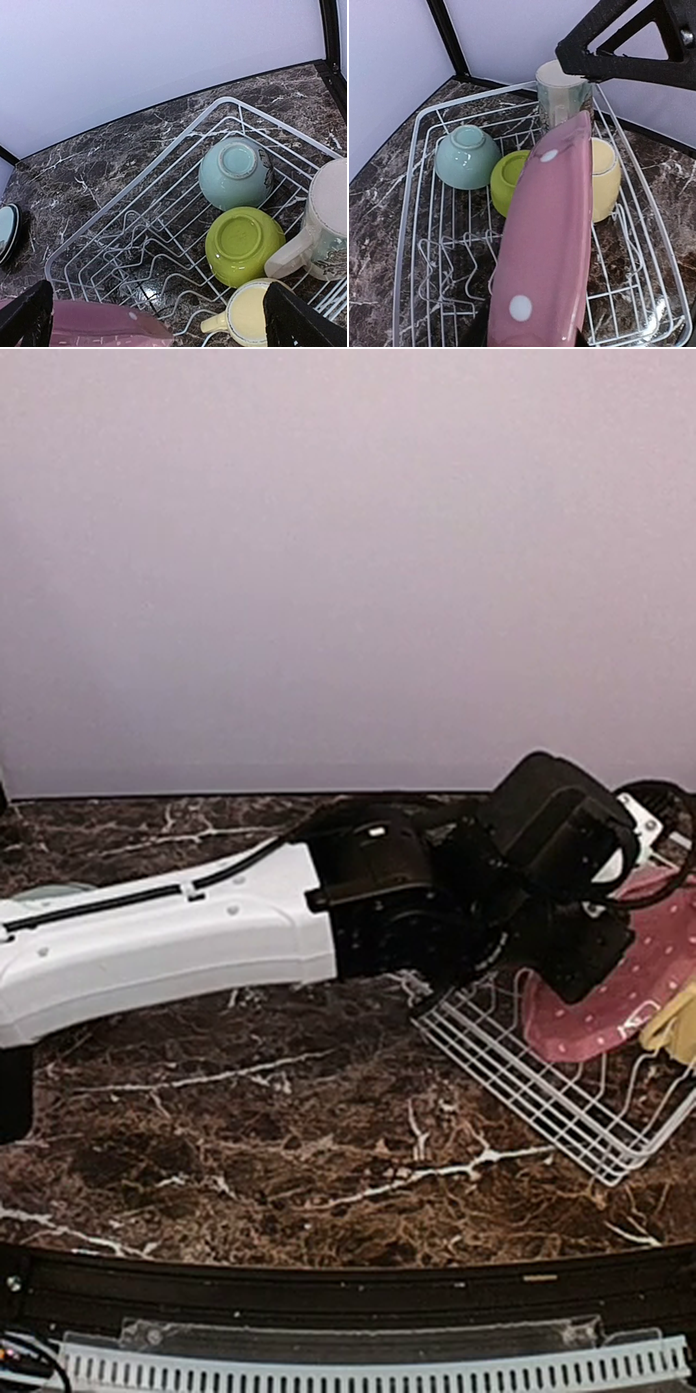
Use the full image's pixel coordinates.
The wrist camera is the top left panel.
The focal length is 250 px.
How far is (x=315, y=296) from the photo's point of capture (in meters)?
0.261

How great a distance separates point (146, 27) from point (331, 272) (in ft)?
1.802

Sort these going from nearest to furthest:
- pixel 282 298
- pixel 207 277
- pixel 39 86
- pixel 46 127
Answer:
1. pixel 282 298
2. pixel 207 277
3. pixel 39 86
4. pixel 46 127

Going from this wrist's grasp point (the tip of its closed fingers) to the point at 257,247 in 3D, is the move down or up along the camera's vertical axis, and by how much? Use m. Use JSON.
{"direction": "down", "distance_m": 0.033}

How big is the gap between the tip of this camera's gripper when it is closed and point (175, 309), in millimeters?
289

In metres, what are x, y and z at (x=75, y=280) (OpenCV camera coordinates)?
(-0.198, 0.221, 0.447)

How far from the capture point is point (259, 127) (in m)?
0.451

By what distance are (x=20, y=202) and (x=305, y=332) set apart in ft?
2.824

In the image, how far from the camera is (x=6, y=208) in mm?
657

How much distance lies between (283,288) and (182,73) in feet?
1.872

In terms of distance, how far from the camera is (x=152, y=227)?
439 millimetres

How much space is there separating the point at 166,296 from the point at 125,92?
511 millimetres

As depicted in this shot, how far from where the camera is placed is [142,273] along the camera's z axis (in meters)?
0.396

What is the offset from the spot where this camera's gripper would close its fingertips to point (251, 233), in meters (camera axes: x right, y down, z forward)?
(0.099, 0.018, 0.188)

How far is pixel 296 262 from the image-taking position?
221 mm

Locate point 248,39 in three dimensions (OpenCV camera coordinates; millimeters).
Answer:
(171, -298, 483)

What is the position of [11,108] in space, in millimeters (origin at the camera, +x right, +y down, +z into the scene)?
(-542, -220, 689)

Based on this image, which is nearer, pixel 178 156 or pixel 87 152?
pixel 178 156

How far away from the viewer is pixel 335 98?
40.5cm

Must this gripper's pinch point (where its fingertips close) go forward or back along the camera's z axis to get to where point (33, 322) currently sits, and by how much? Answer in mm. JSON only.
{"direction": "back", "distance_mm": 22}

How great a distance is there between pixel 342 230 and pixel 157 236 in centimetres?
31.8

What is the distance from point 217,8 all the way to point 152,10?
0.136 meters

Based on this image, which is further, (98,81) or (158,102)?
(158,102)

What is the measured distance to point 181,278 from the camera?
14.30 inches

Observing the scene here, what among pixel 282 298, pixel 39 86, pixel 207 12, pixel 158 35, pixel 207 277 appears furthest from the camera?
pixel 39 86

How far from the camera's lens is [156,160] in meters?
0.482
